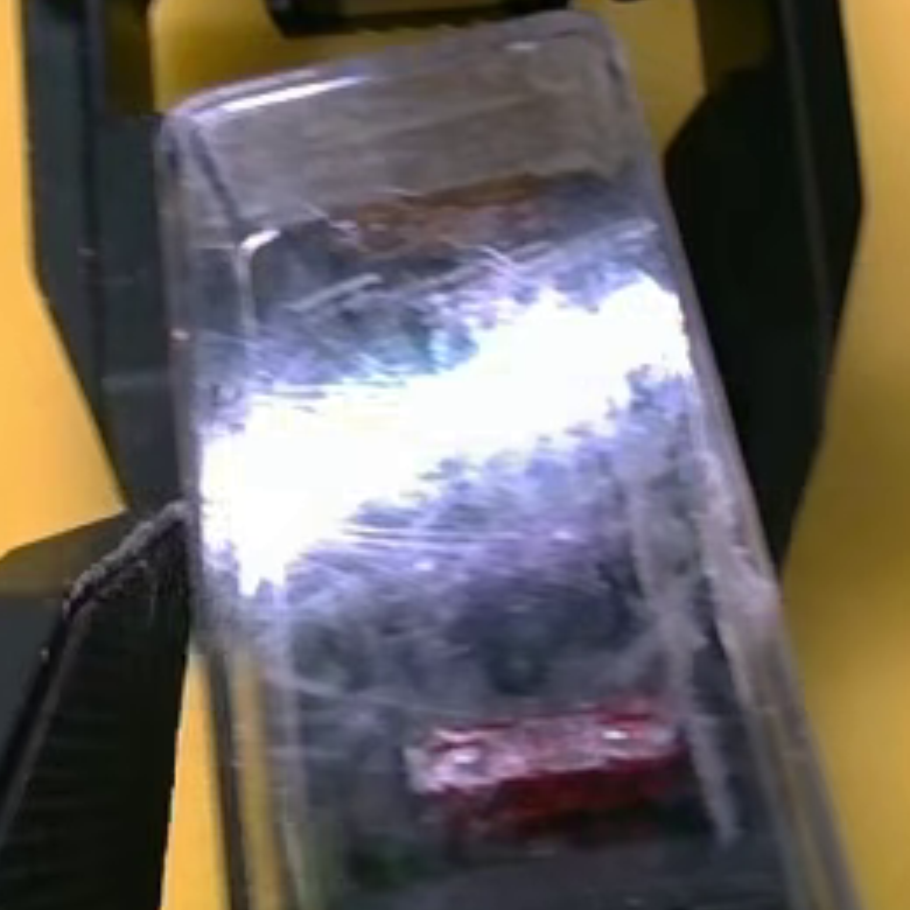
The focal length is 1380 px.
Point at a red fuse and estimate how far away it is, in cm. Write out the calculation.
Position in the image: (544, 771)
Opposite edges: (413, 792), (683, 749)
Size in the image = sqrt((683 - 413)^2 + (792 - 749)^2) = 273 px
Physical size: about 1.9 cm
Distance = focal length * physical size / size in the image = 1380 * 1.9 / 273 = 9.6 cm
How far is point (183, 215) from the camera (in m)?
0.117
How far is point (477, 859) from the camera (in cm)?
9.3
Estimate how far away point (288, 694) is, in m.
0.099
